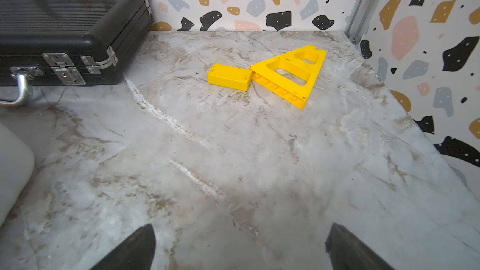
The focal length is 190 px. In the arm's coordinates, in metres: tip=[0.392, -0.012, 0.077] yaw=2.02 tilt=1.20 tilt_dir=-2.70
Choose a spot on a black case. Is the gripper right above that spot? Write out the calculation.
Black case: pixel (71, 31)
Going straight down, the gripper lands at: (241, 260)
Error right in the image ~ -0.206 m
Error up in the image ~ 0.201 m
Image right, in the arm's axes = (cos(yaw), sin(yaw)) = (cos(2.02), sin(2.02)) = (-0.434, 0.901)
Image up, in the arm's axes = (-sin(yaw), cos(yaw)) = (-0.901, -0.434)
Move = error right * image right + error up * image up = -0.206 * (-0.434, 0.901) + 0.201 * (-0.901, -0.434) = (-0.092, -0.273) m
New position = tip + move = (0.392, -0.012) + (-0.092, -0.273) = (0.300, -0.285) m
Distance to move = sqrt((-0.092)**2 + (-0.273)**2) = 0.288 m
Lined up (within 0.02 m)? 0.288 >= 0.02, so no
